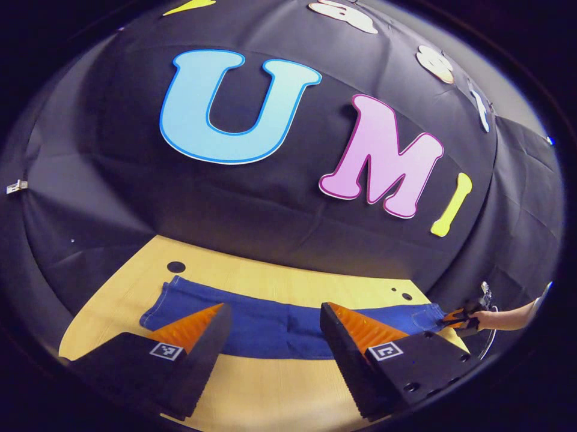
farther from camera: the surface at (220, 181) or the surface at (264, 360)? Answer in a sentence.
Answer:
The surface at (220, 181) is more distant.
The surface at (232, 195) closer than the surface at (226, 260)? Write 1 for yes and 0 for no.
Answer:
1
So how far away from us is the surface at (366, 276) in this picture? Tell me briefly.
Answer:
Approximately 65.7 cm.
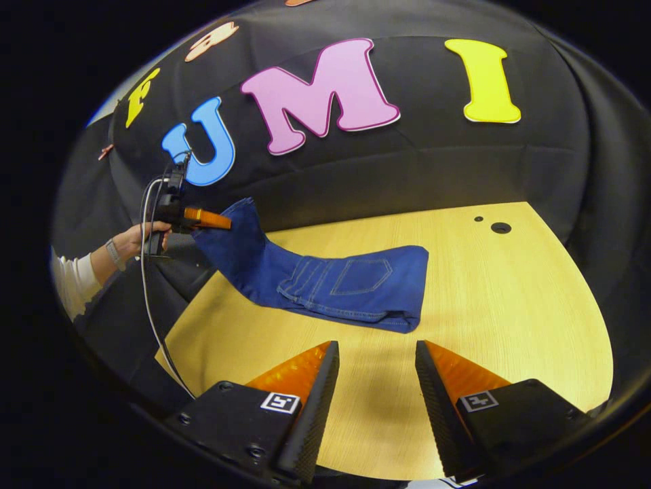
farther from camera: the surface at (411, 377) or the surface at (439, 159)? Answer in a sentence.
Answer:
The surface at (439, 159) is more distant.
The surface at (235, 292) closer than the surface at (444, 346)? Write 1 for yes and 0 for no.
Answer:
0
So how far away from us is the surface at (456, 171) in this picture? Tell me briefly.
Answer:
Approximately 45.5 cm.
